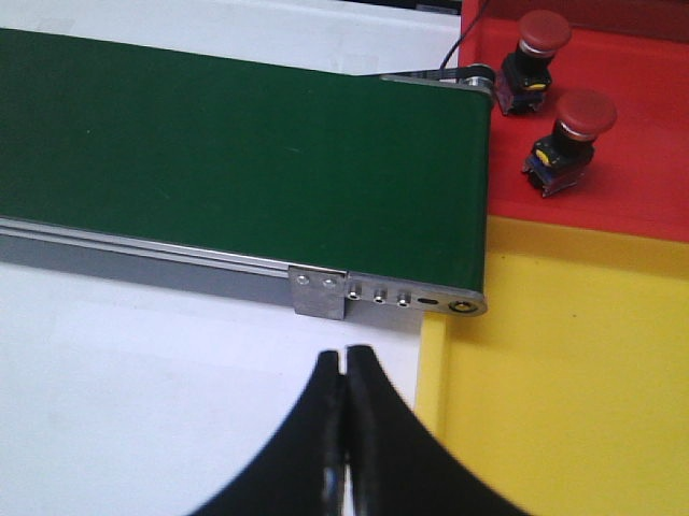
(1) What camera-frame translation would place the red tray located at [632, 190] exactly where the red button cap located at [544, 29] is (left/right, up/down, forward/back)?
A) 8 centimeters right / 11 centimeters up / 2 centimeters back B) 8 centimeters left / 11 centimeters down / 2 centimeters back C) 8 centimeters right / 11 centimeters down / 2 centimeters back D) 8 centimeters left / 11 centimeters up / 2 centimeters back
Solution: D
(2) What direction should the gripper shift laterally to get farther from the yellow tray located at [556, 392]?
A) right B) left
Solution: B
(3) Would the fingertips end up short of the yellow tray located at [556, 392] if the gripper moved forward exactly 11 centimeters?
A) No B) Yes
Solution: B
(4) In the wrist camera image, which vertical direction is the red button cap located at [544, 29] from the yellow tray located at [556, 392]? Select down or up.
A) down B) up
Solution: B
